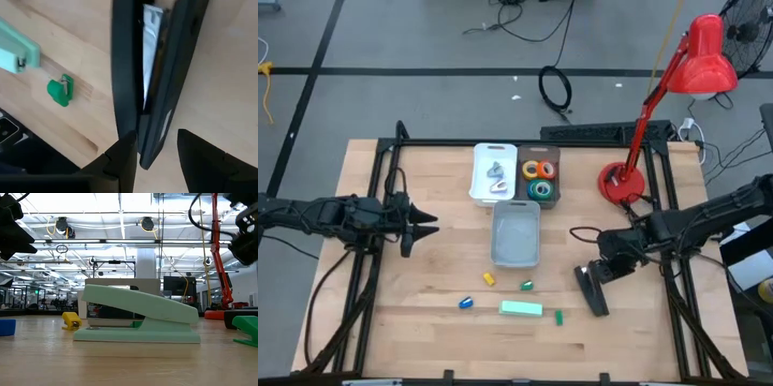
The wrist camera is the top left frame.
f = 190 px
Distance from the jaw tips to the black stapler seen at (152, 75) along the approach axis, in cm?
Around 3.1 cm forward.
